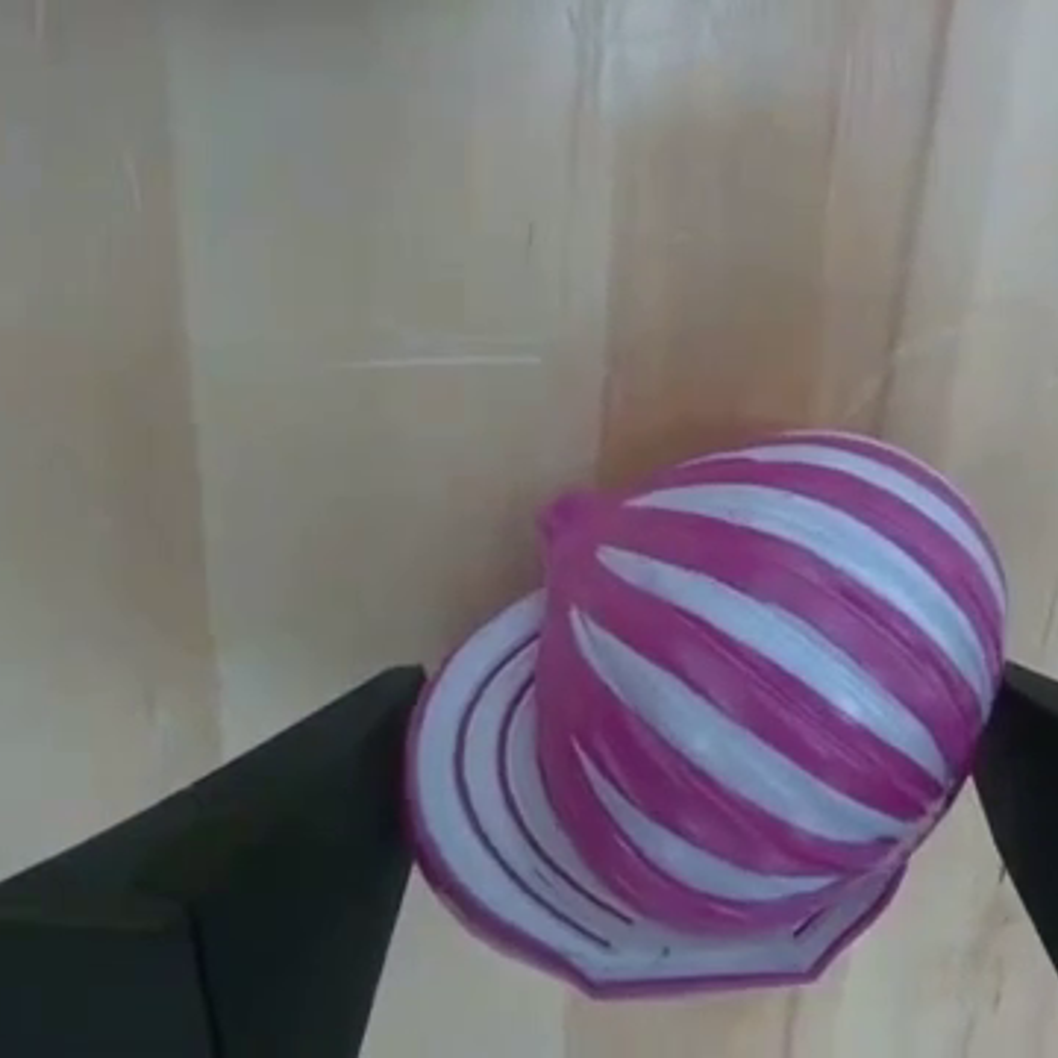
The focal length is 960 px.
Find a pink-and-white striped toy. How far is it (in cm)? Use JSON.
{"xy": [695, 736], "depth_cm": 8.4}
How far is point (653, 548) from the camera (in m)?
0.090
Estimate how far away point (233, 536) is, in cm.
10.8
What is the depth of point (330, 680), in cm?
11.6
